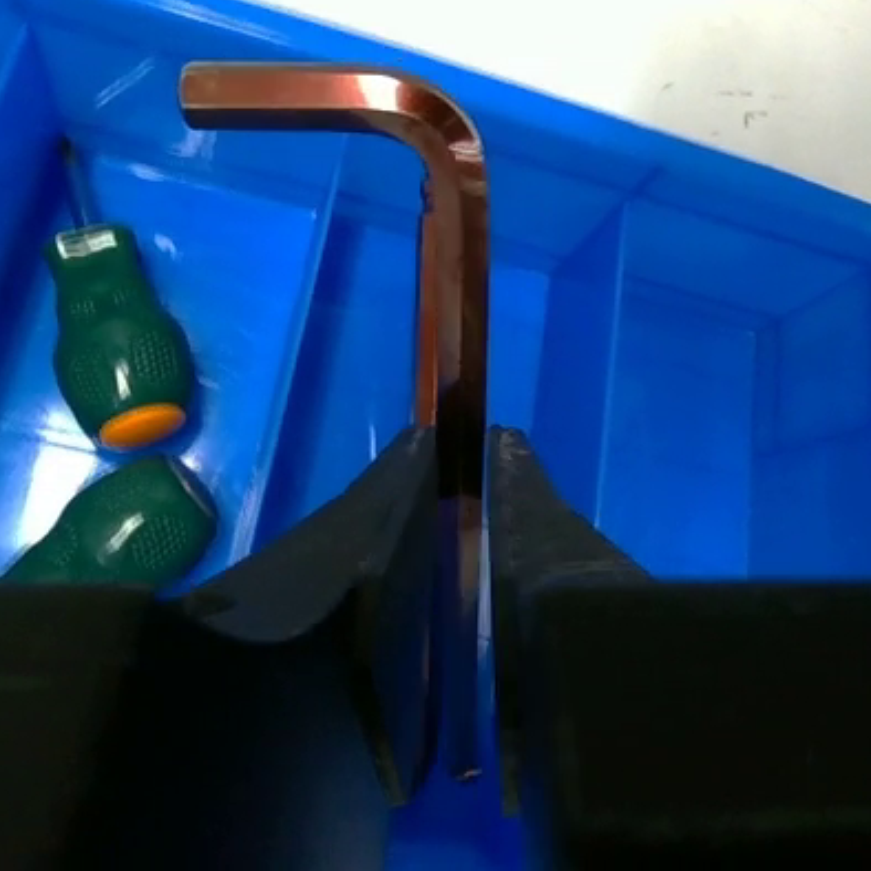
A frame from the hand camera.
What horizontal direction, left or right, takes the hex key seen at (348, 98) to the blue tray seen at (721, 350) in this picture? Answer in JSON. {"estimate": "right"}
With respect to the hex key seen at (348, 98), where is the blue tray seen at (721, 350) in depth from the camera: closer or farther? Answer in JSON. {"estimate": "farther"}
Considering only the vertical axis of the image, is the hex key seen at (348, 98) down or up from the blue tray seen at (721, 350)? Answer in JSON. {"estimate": "up"}
